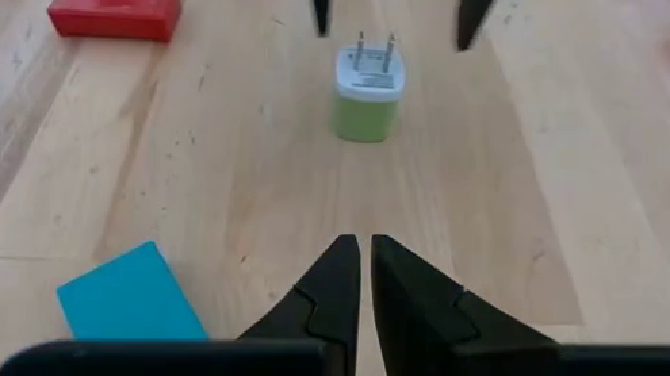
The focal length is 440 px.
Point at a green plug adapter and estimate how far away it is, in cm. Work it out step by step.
Position in the image: (368, 92)
Edges: (368, 142), (371, 44)
Size in pixels = √((371 - 368)² + (142 - 44)²) = 98 px
Physical size ≈ 4.6 cm
Depth = focal length · physical size / size in pixels = 440 · 4.6 / 98 = 20.7 cm
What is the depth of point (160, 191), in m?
0.19
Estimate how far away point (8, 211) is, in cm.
18.1
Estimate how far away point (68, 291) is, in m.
0.15
